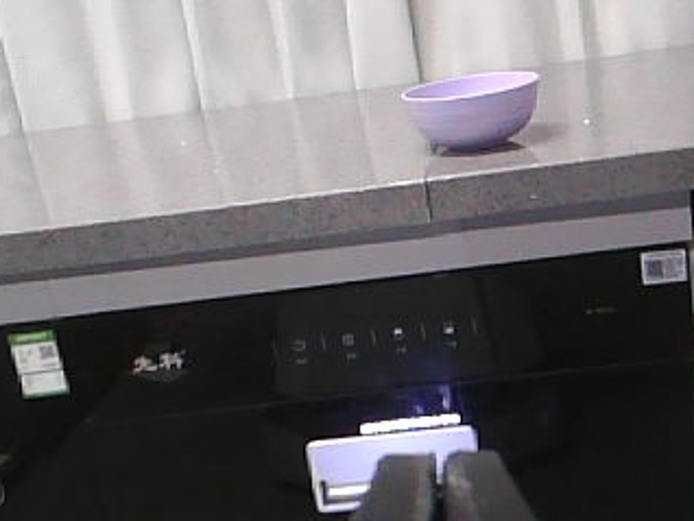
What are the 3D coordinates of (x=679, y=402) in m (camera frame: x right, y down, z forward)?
(0.306, 0.131, 0.975)

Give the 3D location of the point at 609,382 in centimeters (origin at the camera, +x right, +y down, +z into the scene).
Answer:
(24.2, 11.3, 98.0)

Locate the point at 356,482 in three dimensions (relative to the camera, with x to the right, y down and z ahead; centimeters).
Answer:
(1.0, 21.6, 104.7)

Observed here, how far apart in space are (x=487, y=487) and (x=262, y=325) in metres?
0.911

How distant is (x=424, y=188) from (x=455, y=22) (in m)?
0.666

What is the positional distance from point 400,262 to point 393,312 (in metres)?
0.050

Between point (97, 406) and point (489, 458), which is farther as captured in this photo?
point (97, 406)

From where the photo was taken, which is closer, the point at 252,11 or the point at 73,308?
the point at 73,308

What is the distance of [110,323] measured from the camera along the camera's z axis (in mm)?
1032

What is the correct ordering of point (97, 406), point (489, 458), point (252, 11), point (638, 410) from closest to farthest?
point (489, 458)
point (638, 410)
point (97, 406)
point (252, 11)

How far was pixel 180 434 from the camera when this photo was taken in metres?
1.057

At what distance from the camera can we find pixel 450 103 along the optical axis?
970 mm

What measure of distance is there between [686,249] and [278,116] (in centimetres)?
64.6

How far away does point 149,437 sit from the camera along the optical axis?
106.2 centimetres

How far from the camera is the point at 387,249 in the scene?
0.968 m

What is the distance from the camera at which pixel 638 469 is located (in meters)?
1.002

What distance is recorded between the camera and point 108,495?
3.568 feet

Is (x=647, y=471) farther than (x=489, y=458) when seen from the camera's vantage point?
Yes

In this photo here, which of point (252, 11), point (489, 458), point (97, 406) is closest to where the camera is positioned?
point (489, 458)

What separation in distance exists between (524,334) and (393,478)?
88.5cm

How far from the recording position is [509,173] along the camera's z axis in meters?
0.920

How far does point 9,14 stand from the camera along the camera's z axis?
1.607 meters

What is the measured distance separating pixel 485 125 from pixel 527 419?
278 mm
